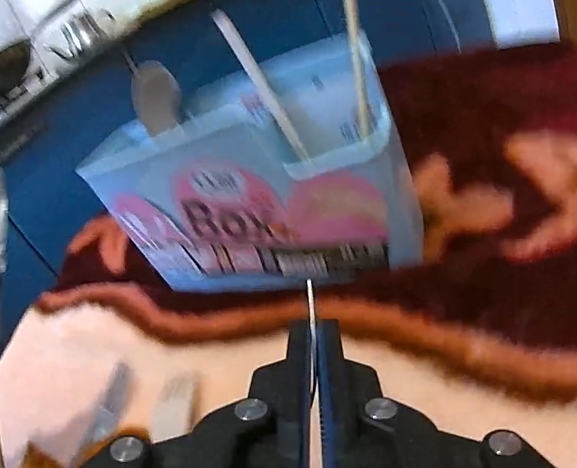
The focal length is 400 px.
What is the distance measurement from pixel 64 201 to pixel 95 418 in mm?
628

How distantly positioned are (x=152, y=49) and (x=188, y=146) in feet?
2.177

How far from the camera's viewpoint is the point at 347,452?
0.072 meters

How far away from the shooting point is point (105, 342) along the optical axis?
0.881 ft

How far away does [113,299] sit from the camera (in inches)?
12.18

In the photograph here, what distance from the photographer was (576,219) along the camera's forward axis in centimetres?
18.7

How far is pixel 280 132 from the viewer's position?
0.226 metres

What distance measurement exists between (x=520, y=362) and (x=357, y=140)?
5.88 inches

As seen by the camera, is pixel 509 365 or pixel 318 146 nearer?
pixel 509 365

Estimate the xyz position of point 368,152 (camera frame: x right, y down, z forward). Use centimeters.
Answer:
(3.5, -3.6, 17.3)

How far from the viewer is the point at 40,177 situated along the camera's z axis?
2.226 feet

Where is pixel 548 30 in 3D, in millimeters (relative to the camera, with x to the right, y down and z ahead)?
(925, -735, 1086)

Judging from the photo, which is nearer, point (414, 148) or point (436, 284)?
point (436, 284)

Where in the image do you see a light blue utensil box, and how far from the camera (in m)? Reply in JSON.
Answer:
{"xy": [256, 194], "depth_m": 0.197}

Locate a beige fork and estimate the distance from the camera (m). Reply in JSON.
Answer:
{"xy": [174, 406], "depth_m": 0.190}

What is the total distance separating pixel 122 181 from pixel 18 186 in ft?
2.025

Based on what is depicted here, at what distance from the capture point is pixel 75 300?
33.9 centimetres

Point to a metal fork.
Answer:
[309,298]

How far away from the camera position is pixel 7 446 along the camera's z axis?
0.227 meters

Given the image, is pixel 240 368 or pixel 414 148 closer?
pixel 240 368
